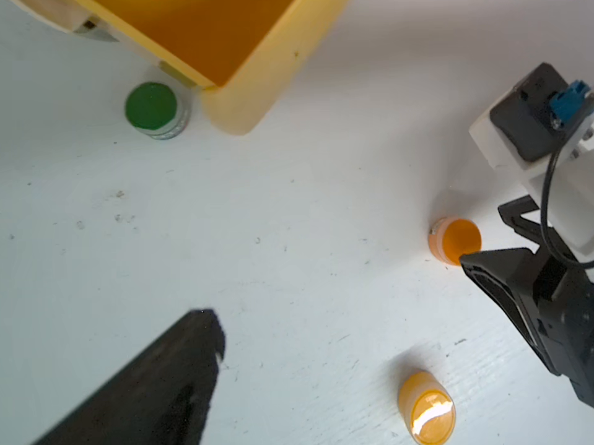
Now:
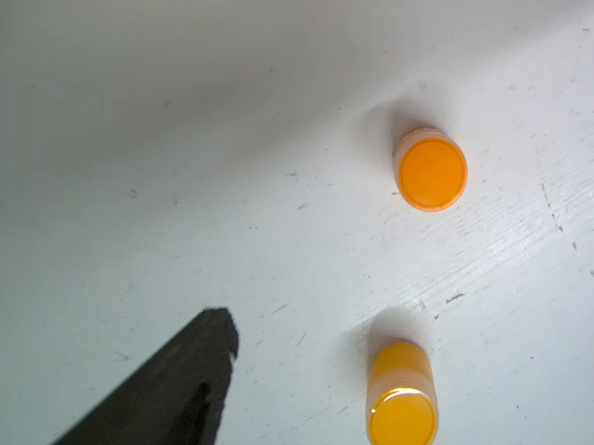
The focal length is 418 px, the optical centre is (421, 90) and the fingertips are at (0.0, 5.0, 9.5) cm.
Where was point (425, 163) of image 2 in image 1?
[458, 235]
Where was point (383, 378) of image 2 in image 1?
[410, 397]
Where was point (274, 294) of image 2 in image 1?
[340, 326]
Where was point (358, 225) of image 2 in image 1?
[402, 280]
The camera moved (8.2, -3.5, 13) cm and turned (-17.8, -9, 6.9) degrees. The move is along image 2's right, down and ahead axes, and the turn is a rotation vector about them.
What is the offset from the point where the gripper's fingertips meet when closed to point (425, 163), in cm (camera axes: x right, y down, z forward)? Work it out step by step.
Same point in image 1: (458, 235)
Lens distortion: small
With the camera's turn undone = (458, 235) rotated by (17.8, 9, -6.9) degrees = (531, 93)
Disparity in x = 531 - 425 = 106 px
Pixels from centre = 531 - 421 = 110 px
Depth = (focal length * move right - pixels from centre * move ahead) / disparity = (418 * 8.2 - 110 * 13) / 106 = (3427.6 - 1430) / 106 = 1997.6 / 106 = 18.8 cm
Right of the camera: about 0.2 cm
Down from the camera: about 3.1 cm
Offset = (right, down, depth) - fingertips = (0.2, 3.1, 18.8) - (0.0, 5.0, 9.5) = (0.2, -1.9, 9.3) cm
If I closed now, would that point be between the fingertips? no
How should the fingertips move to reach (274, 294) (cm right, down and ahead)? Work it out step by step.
Same point in image 1: (340, 326)
Lens distortion: small
With the camera's turn undone = (340, 326) rotated by (17.8, 9, -6.9) degrees = (430, 178)
Disparity in x = 430 - 274 = 156 px
Pixels from centre = 430 - 421 = 9 px
Depth = (focal length * move right - pixels from centre * move ahead) / disparity = (418 * 8.2 - 9 * 13) / 156 = (3427.6 - 117) / 156 = 3310.6 / 156 = 21.2 cm
Right of the camera: about -7.4 cm
Down from the camera: about 9.7 cm
Offset = (right, down, depth) - fingertips = (-7.4, 9.7, 21.2) - (0.0, 5.0, 9.5) = (-7.4, 4.7, 11.7) cm
If I closed now, would that point be between the fingertips? no
